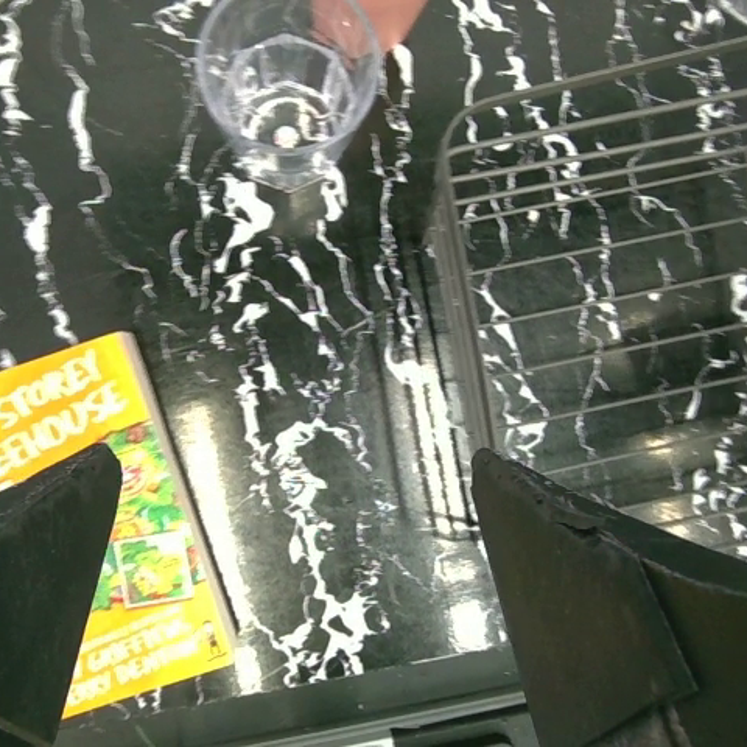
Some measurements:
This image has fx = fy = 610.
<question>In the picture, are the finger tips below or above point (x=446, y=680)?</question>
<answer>Above.</answer>
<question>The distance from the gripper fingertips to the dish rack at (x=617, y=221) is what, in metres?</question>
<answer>0.316 metres.</answer>
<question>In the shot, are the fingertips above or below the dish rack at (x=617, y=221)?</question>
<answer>Below.</answer>
